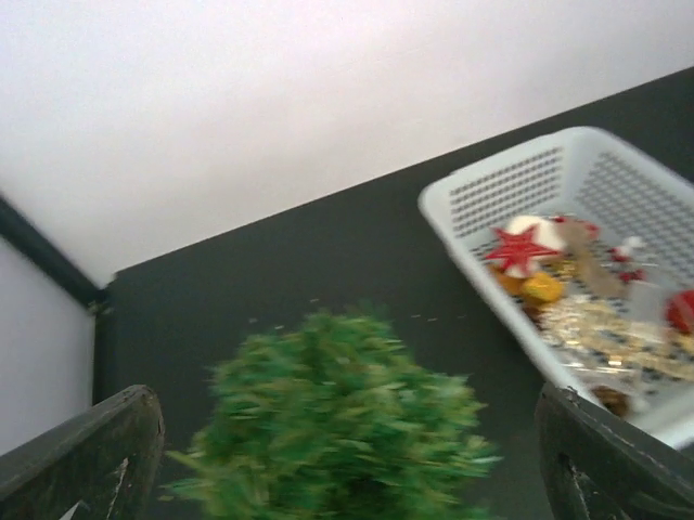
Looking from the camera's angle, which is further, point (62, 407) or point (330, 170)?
point (330, 170)

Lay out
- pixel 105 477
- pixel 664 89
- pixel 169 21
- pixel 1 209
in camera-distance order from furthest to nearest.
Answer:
pixel 664 89 > pixel 1 209 > pixel 169 21 > pixel 105 477

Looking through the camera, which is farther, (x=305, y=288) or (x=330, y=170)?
(x=330, y=170)

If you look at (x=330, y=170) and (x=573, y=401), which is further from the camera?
(x=330, y=170)

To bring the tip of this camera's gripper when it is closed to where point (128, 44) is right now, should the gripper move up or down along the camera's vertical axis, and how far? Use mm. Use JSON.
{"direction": "up", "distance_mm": 263}

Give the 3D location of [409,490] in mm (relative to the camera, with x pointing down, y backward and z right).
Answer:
(114, -212, 30)

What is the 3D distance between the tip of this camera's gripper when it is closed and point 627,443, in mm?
52

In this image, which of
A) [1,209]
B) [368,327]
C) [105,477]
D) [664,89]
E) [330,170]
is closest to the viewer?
[105,477]

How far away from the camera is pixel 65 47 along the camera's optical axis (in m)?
0.43

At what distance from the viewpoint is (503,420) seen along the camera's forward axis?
1.447ft

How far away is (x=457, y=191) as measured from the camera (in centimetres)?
53.2

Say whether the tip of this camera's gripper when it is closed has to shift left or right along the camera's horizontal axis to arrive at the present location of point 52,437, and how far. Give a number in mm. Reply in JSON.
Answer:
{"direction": "left", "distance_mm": 48}

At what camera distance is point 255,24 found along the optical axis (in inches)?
18.57

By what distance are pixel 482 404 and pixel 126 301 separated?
19.78 inches

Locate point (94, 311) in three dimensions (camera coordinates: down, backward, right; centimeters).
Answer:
(7.4, -64.8, -39.0)

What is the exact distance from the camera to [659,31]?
0.68 meters

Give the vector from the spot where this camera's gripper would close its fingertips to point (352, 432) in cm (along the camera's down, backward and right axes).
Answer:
(4.6, -10.3, 0.1)

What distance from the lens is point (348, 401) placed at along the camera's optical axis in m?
0.20

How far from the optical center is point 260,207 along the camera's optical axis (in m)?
0.66

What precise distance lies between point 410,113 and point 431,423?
1.657 ft

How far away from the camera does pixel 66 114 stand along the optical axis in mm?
472

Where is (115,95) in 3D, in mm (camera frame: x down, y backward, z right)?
(-188, -475, -263)

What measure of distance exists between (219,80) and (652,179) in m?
0.52

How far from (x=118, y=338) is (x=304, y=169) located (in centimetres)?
35.2

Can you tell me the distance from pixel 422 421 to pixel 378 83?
1.568ft

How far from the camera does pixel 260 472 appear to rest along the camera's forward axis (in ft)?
0.65

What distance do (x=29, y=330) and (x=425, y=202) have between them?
50.2cm
